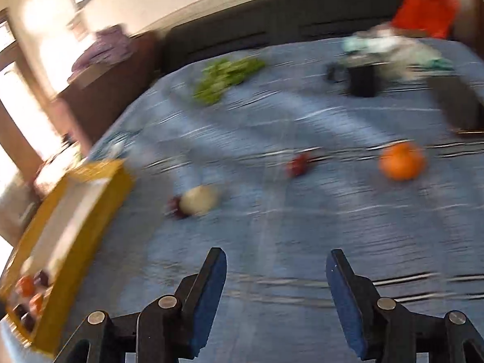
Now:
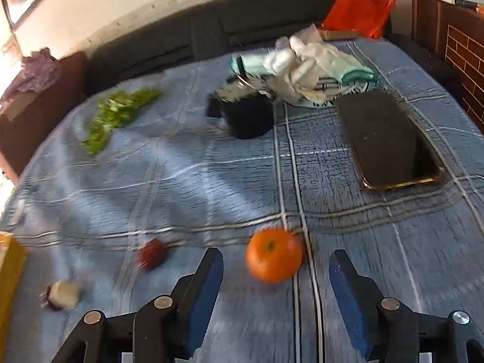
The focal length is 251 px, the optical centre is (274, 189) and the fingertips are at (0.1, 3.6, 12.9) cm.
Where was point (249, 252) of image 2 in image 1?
[385, 161]
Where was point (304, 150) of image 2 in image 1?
[408, 107]
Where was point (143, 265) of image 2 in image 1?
[294, 173]
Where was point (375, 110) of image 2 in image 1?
[456, 86]
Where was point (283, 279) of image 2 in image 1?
[413, 178]
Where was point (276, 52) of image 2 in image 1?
[372, 38]
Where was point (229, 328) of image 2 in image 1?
[377, 207]
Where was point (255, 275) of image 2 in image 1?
[393, 174]
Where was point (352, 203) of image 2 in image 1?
[447, 140]
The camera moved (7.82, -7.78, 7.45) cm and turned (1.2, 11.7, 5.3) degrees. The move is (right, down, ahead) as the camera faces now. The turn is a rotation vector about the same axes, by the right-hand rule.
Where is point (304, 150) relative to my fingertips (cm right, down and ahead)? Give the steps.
In image 1: (408, 107)
Lens distortion: too large to triangulate
Estimated depth ≈ 24.2 cm
Right of the camera = (x - centre x) × depth / focal length = (304 - 274) × 24.2 / 251 = 2.9 cm
Down from the camera = (y - centre y) × depth / focal length = (150 - 189) × 24.2 / 251 = -3.8 cm
From the fingertips = (right, down, depth) - fingertips = (2.9, -3.8, 24.2) - (0.1, 3.6, 12.9) = (2.8, -7.4, 11.3) cm
Would closing now pinch that exact spot? no
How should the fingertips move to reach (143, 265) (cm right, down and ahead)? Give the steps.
In image 1: (294, 173)
Lens distortion: too large to triangulate
Estimated depth ≈ 18.8 cm
Right of the camera ≈ -11.3 cm
Down from the camera ≈ 6.5 cm
From the fingertips = (right, down, depth) - fingertips = (-11.3, 6.5, 18.8) - (0.1, 3.6, 12.9) = (-11.4, 2.9, 5.9) cm
Would closing now pinch that exact spot? no
